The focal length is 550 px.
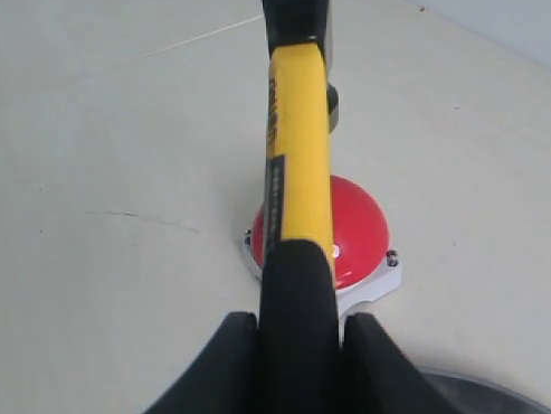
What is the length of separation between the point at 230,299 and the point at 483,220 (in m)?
0.19

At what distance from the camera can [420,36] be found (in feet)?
2.03

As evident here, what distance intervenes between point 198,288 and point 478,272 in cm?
19.4

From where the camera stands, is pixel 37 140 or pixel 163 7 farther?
pixel 163 7

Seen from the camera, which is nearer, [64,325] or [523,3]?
[64,325]

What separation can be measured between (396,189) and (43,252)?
28.1 cm

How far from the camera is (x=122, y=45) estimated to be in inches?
27.10

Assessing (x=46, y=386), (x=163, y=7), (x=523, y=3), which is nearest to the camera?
(x=46, y=386)

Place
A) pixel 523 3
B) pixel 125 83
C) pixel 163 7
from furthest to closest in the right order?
pixel 163 7 > pixel 125 83 > pixel 523 3

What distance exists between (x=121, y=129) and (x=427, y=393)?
517mm

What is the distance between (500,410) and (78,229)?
0.33 metres

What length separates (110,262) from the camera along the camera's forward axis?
0.42m

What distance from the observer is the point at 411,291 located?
36.7cm

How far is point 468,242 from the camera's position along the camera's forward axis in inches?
15.45

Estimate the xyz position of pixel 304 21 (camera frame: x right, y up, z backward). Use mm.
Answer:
(8, 53, -156)

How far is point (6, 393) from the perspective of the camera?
1.156 feet

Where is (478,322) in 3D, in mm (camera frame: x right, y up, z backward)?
(128, -73, -344)

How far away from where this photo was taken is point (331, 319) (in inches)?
4.19

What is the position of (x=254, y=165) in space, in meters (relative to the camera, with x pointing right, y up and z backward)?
(-0.019, 0.037, -0.486)

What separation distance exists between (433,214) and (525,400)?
6.17 inches

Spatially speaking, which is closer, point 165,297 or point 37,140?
point 165,297

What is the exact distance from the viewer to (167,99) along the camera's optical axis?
58.5 cm

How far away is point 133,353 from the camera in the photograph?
1.183 ft
